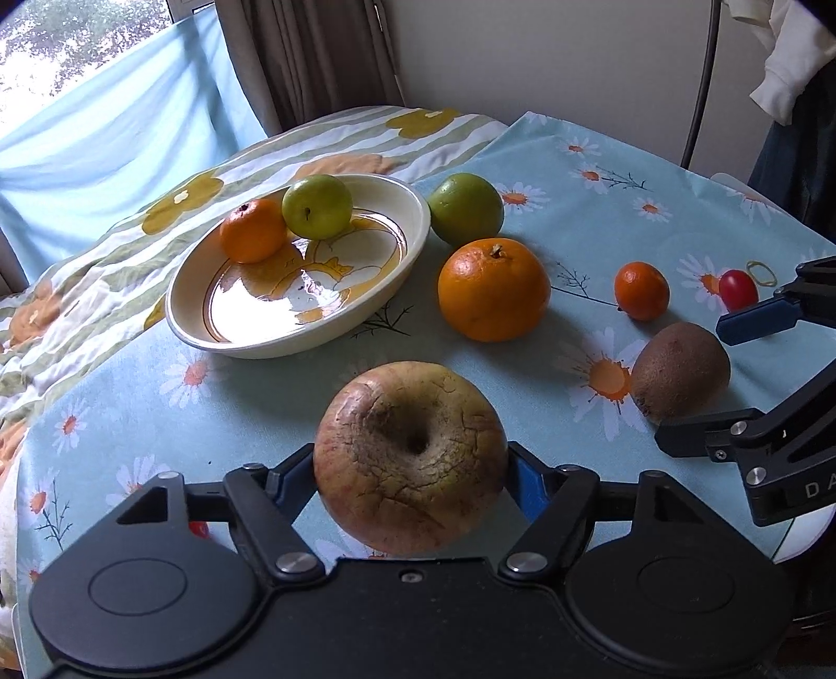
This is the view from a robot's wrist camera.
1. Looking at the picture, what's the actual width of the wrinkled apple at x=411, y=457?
About 0.065m.
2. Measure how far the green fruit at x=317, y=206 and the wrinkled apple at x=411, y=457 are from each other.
About 0.217m.
